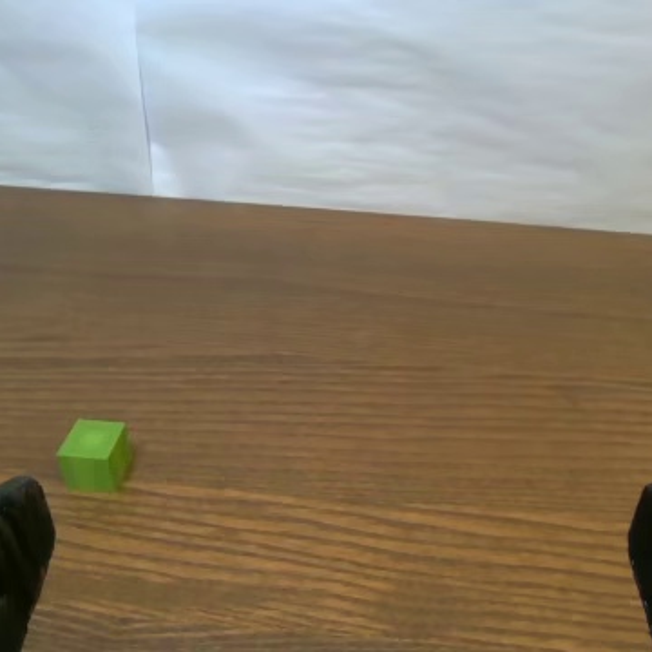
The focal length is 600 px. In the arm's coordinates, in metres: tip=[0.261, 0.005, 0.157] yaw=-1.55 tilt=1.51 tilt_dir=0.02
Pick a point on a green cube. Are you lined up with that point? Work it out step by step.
Green cube: pixel (96, 446)
Where the gripper would land if it went straight down: below the image
Offset right in the image: about -0.122 m
Offset up in the image: about 0.159 m
Image right, in the arm's axes = (cos(yaw), sin(yaw)) = (cos(-1.55), sin(-1.55)) = (0.021, -1.000)
Image up, in the arm's axes = (-sin(yaw), cos(yaw)) = (1.000, 0.021)
Move = offset right * image right + offset up * image up = -0.122 * (0.021, -1.000) + 0.159 * (1.000, 0.021) = (0.156, 0.125) m
New position = tip + move = (0.261, 0.005) + (0.156, 0.125) = (0.417, 0.130) m
Distance to move = sqrt(0.156^2 + 0.125^2) = 0.200 m
Lined up (within 0.02 m)? 0.200 >= 0.02, so no
